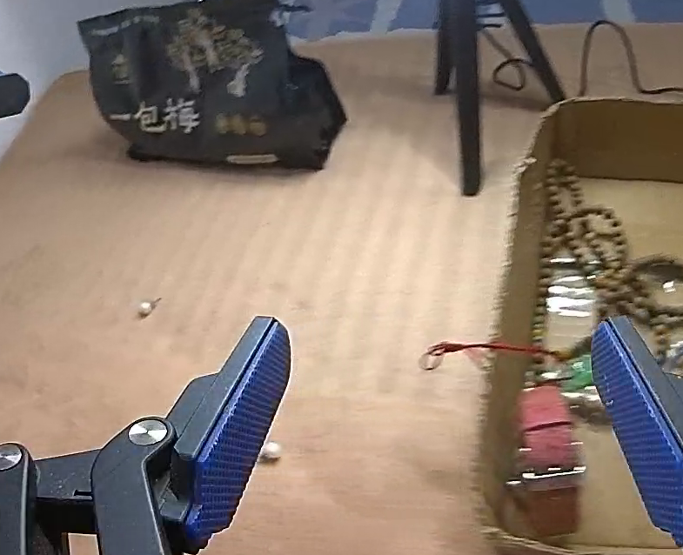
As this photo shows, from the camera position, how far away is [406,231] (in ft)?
1.165

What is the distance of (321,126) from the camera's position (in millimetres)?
412

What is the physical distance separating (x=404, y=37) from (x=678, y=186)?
33.7 centimetres

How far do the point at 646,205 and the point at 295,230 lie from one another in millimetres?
242

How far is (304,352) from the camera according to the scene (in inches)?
12.44

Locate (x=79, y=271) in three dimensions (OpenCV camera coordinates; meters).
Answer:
(-0.224, 0.004, 0.418)

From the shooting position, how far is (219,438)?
8.5 centimetres

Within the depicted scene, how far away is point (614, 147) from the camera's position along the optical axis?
30.7 cm

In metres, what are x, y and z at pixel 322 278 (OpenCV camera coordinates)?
(-0.012, 0.001, 0.348)

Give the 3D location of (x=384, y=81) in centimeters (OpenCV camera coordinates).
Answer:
(3.7, -18.4, 47.9)

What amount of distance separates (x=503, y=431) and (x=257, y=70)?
0.979 ft

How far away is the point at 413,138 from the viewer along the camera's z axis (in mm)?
416

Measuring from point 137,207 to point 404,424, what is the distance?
1.014 feet

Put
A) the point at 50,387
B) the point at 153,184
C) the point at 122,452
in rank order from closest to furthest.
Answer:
the point at 122,452 < the point at 50,387 < the point at 153,184

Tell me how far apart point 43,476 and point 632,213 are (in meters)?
0.331

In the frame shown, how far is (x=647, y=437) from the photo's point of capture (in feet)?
0.258

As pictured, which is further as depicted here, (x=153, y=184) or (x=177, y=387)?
(x=153, y=184)

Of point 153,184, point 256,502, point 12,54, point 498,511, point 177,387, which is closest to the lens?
point 498,511

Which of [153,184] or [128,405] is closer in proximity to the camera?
[128,405]

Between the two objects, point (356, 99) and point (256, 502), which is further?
point (356, 99)

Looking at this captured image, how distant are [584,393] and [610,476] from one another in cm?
4.6

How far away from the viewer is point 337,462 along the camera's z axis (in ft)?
0.880

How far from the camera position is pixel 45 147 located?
57.9 centimetres
